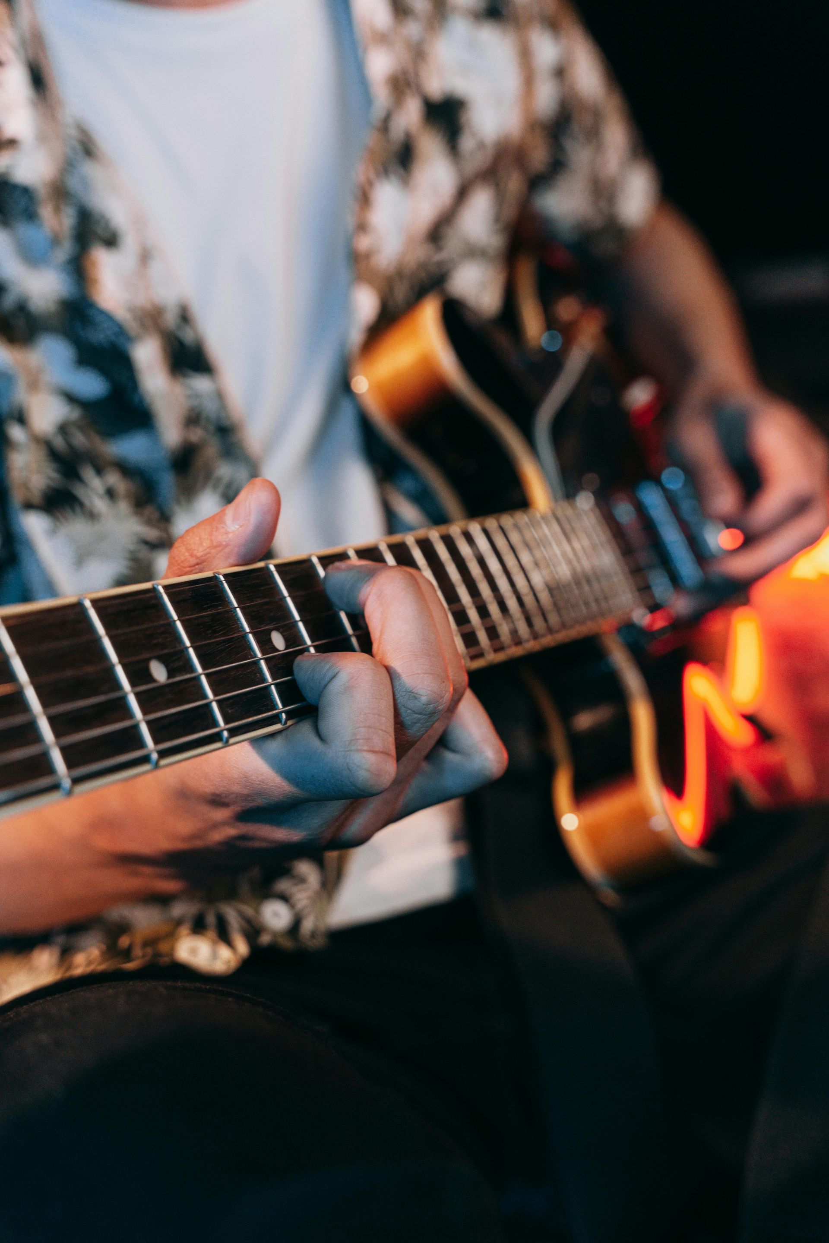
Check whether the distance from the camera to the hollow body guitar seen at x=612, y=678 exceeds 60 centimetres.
no
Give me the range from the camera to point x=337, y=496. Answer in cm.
about 40.1 centimetres
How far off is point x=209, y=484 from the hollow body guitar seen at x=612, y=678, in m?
about 0.188 metres
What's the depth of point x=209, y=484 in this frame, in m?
about 0.350 metres
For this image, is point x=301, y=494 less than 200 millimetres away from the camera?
no
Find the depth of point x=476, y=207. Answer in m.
about 0.465 metres
